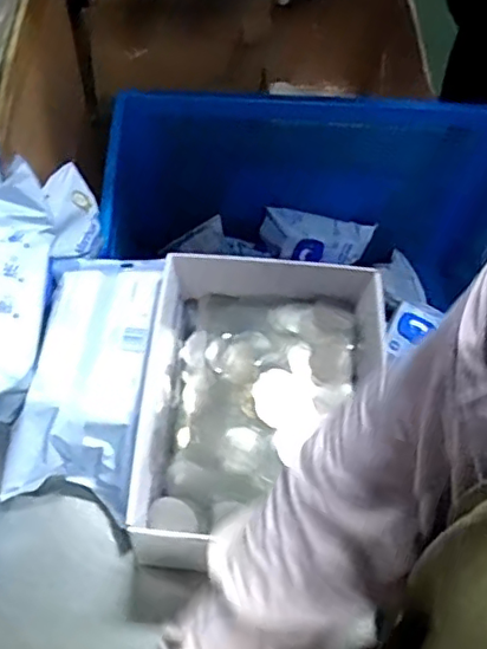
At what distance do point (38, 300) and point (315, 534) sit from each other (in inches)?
13.84

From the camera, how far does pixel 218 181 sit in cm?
171.7

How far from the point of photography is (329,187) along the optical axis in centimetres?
176.8

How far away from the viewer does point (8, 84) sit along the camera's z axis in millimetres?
805

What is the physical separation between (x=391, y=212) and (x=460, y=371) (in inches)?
63.81

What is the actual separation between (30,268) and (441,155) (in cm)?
127.5

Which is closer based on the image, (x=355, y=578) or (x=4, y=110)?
(x=355, y=578)

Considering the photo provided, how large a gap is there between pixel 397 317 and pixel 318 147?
1.472ft

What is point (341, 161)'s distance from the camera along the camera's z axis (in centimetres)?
167.6

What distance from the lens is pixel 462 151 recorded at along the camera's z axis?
1.63m

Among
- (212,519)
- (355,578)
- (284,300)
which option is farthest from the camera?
(284,300)

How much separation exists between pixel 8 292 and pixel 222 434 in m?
0.23

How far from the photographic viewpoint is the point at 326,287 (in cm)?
66.8

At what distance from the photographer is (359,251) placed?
1.91m

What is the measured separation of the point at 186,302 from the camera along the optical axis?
0.69 m

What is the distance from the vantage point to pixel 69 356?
0.61m

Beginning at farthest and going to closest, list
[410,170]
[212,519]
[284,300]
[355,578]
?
[410,170] → [284,300] → [212,519] → [355,578]

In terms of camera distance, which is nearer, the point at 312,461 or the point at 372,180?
the point at 312,461

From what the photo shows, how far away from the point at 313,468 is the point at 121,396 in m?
0.24

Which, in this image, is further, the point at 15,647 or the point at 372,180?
the point at 372,180

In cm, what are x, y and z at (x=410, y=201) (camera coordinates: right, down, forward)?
(43.7, -32.7, 180.9)

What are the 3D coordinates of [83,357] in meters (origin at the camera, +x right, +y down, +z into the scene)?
(-0.145, 0.029, 0.609)

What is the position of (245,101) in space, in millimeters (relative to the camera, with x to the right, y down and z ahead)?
(3, -494, 1474)
